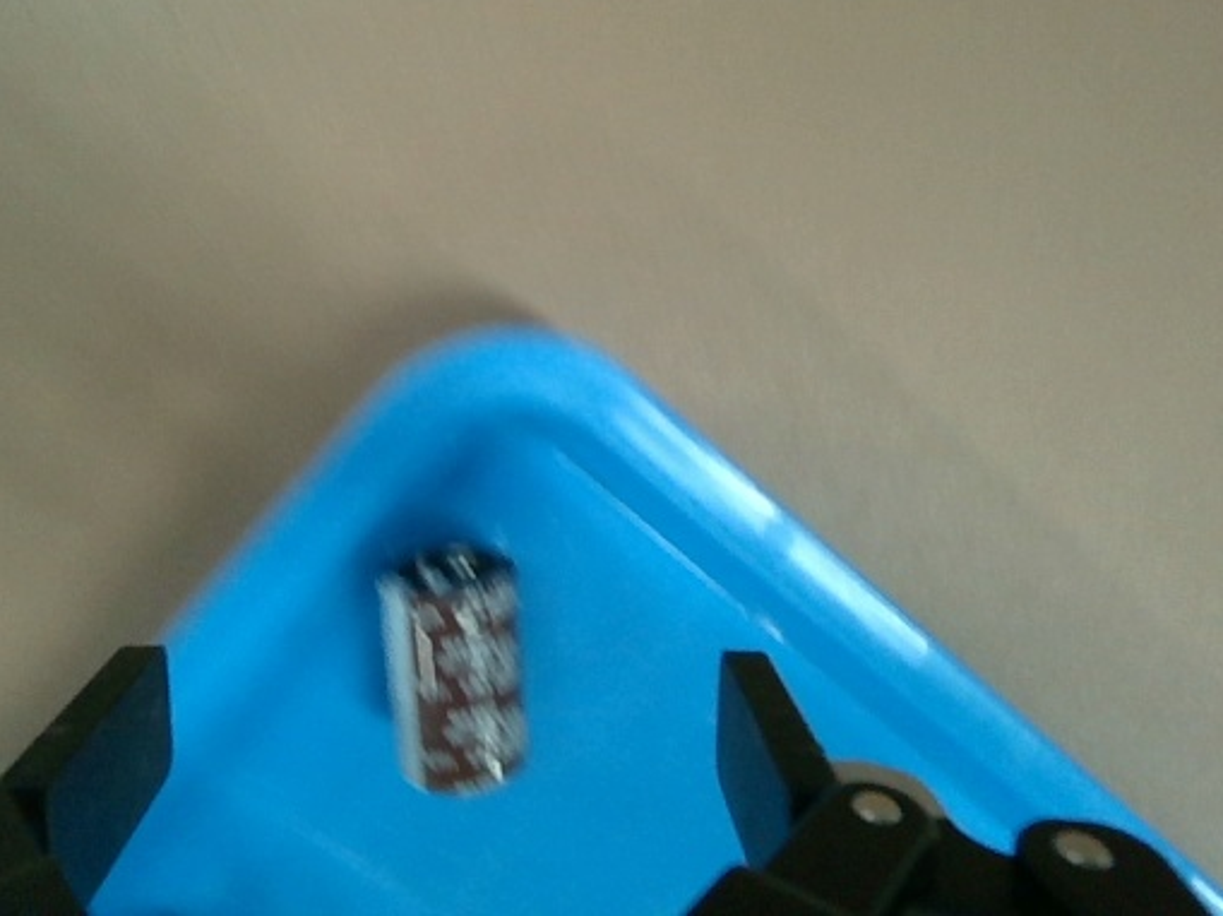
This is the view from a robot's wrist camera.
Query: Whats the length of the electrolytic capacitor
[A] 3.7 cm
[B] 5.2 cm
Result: B
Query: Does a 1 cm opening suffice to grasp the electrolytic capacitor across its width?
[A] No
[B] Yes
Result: A
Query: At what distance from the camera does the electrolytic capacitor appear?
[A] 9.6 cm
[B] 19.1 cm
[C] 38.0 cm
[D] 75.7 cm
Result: B
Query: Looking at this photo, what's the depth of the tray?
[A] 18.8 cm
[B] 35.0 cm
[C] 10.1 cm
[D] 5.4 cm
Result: A
